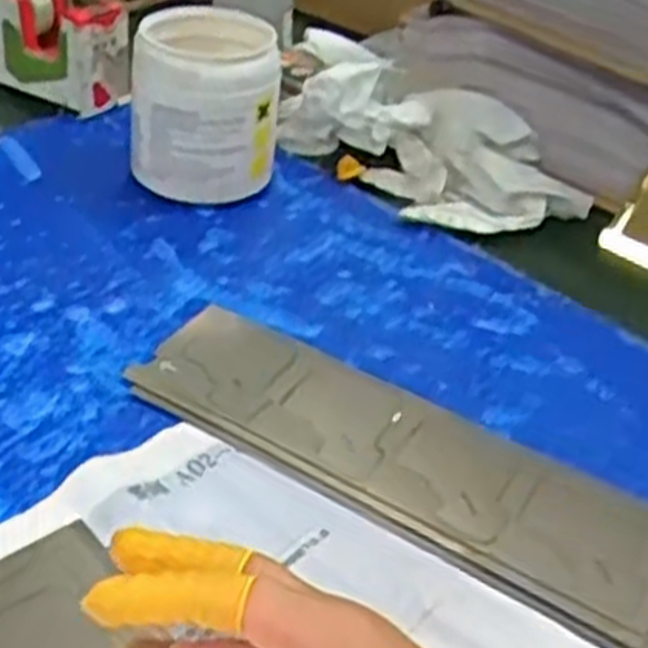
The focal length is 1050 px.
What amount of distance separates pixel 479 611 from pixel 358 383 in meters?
0.14

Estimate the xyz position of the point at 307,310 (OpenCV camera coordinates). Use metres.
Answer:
(-0.010, -0.008, 0.608)

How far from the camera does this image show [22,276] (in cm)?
59.8

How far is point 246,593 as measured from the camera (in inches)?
13.85

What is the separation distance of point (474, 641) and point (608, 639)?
0.06m

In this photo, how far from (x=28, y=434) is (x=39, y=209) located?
0.659ft

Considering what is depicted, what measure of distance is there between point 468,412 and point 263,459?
0.12 metres

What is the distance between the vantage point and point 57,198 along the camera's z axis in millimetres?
663

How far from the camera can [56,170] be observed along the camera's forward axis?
69.1cm

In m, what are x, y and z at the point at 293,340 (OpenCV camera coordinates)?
(-0.017, 0.009, 0.576)

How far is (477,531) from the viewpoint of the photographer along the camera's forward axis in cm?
47.7

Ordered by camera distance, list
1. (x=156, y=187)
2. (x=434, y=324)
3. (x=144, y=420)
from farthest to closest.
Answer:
(x=156, y=187) > (x=434, y=324) > (x=144, y=420)

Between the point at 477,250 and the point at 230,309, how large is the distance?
0.569 feet

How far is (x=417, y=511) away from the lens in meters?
0.48

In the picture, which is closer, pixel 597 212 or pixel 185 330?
pixel 185 330

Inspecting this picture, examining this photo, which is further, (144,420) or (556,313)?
(556,313)

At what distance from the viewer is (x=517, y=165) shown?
0.70 m

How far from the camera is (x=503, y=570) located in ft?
1.52

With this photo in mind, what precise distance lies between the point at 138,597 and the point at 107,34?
49.0 centimetres

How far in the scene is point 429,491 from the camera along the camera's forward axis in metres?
0.49

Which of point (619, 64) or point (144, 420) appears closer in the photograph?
point (144, 420)

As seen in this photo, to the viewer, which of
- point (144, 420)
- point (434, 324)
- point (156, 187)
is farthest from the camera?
point (156, 187)

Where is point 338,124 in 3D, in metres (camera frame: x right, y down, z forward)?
(0.010, -0.140, 0.727)
